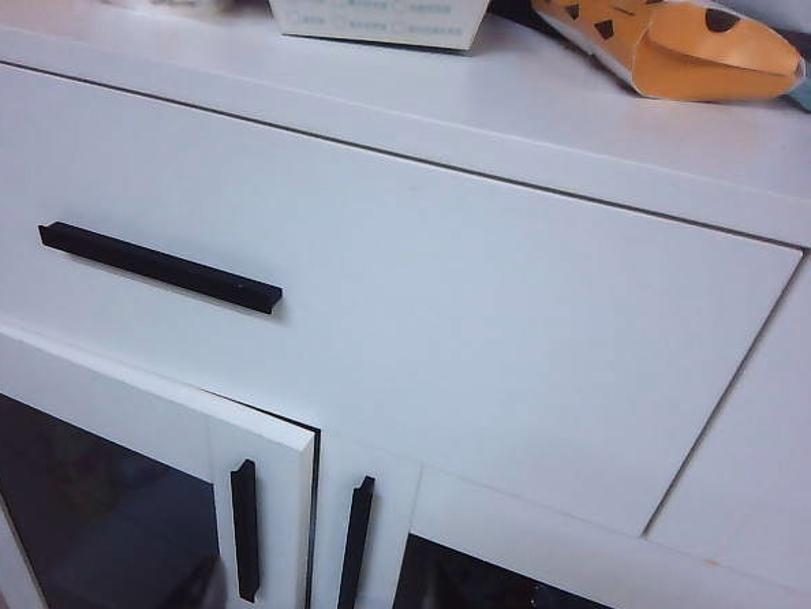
Suppose the image is mirrored across its horizontal midline. Is the orange spotted packet seen at (675, 49) then right or left of centre?
right

Which vertical edge of the picture, right or left, is nearest to the orange spotted packet seen at (675, 49)?
right

